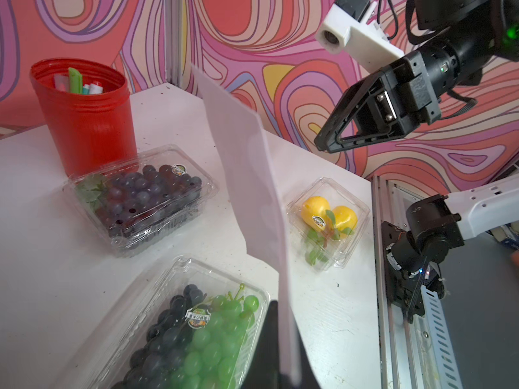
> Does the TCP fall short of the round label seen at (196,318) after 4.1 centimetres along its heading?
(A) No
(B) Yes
(B) Yes
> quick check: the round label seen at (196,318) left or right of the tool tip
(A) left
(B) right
(A) left
